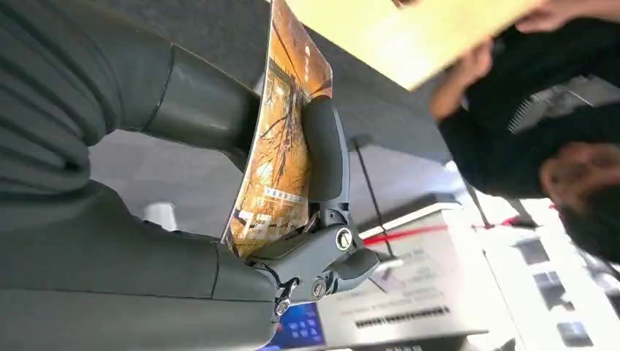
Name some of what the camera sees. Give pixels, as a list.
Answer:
- card [281,140]

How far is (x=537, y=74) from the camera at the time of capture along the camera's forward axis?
0.728 m

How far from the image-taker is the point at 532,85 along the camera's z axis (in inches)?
29.06
